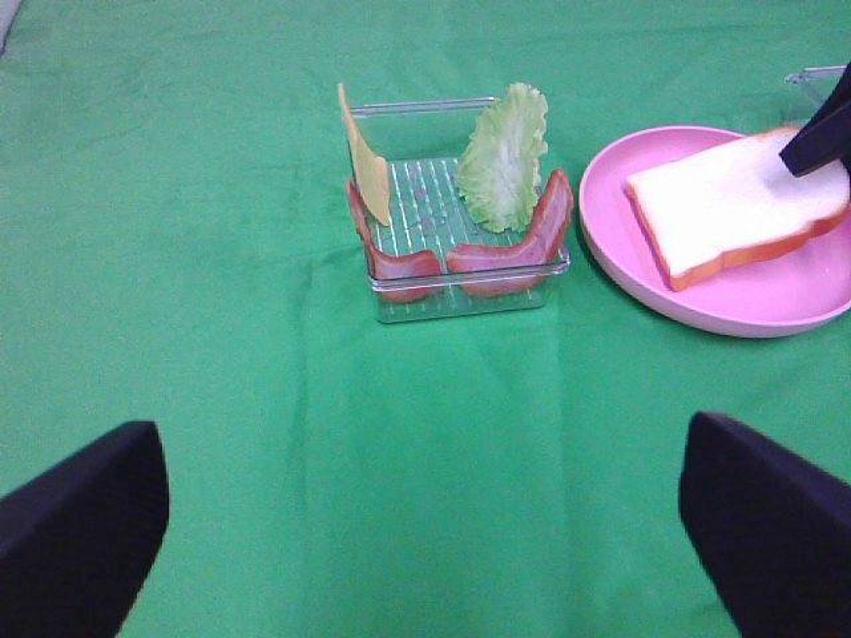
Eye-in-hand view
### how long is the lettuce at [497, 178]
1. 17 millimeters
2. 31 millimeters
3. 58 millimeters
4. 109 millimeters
4

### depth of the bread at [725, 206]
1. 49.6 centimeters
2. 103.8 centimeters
1

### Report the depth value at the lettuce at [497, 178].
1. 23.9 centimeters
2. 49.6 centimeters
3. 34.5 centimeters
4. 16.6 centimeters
2

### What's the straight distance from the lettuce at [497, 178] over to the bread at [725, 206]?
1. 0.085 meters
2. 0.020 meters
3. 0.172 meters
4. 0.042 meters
3

